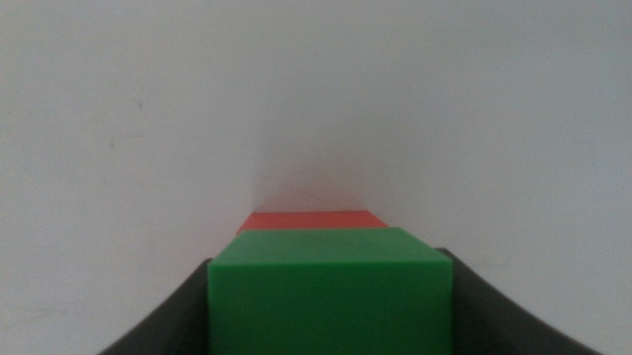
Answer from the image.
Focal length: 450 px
please estimate depth for the point at (179,271)
Tell me briefly.
Depth: 7.2 inches.
Find the distance between the point at (295,22) and the camera. Answer in a sentence.
I'd estimate 7.1 inches.
For this image, determine the depth of the point at (212,50). Answer in a sentence.
The camera is 7.0 inches from the point at (212,50).
What's the depth of the point at (68,284) in this frame? Tell me briefly.
Depth: 7.1 inches.
